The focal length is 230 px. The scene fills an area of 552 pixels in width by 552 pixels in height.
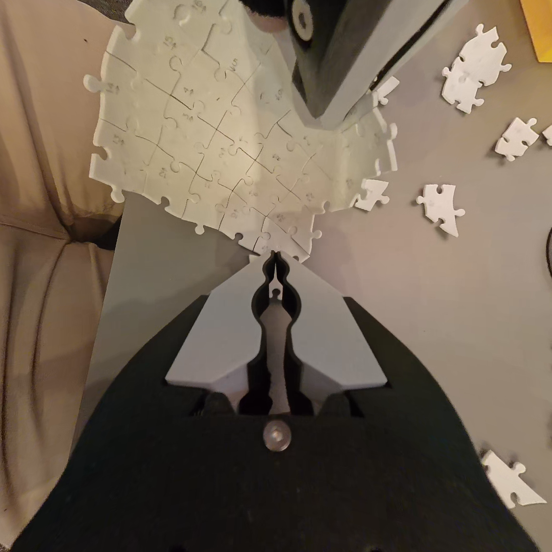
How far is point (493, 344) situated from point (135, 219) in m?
0.259

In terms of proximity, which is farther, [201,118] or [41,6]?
[41,6]

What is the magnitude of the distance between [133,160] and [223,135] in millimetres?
49

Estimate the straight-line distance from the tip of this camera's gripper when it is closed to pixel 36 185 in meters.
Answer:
0.218

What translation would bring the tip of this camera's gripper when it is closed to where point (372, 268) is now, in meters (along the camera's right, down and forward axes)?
(0.067, 0.010, 0.010)

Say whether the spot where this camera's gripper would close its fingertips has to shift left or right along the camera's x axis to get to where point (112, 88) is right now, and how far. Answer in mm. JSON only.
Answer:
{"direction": "left", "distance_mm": 68}

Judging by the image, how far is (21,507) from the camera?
163mm

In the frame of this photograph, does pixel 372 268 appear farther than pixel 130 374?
Yes

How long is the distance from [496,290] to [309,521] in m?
0.201

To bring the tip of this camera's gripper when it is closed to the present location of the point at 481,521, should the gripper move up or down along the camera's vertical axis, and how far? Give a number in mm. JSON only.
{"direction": "down", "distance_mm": 57}

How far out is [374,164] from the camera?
0.329 ft

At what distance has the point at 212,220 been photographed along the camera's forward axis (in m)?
0.150

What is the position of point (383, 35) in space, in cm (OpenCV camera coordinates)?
(2.3, -5.1, 4.9)

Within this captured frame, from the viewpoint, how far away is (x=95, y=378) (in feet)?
0.453

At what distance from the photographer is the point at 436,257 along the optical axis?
0.167 m

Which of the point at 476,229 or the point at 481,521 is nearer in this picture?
the point at 481,521

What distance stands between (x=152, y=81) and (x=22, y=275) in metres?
0.184

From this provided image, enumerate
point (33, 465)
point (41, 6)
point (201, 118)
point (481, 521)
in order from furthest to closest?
point (41, 6) > point (33, 465) > point (201, 118) > point (481, 521)

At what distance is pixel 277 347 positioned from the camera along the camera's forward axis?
5.89 inches

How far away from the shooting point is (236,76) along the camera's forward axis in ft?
0.368

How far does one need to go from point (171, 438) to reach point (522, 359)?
0.730ft

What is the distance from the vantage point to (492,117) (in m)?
0.190

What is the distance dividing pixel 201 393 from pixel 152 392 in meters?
0.013

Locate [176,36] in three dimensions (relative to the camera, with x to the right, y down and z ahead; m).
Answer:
(-0.041, -0.099, 0.095)

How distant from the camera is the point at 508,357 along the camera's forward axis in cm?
15.9

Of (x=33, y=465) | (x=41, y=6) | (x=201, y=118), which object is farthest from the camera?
(x=41, y=6)

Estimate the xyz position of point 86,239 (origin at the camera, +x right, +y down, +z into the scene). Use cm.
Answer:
(-22.0, -4.2, 26.9)
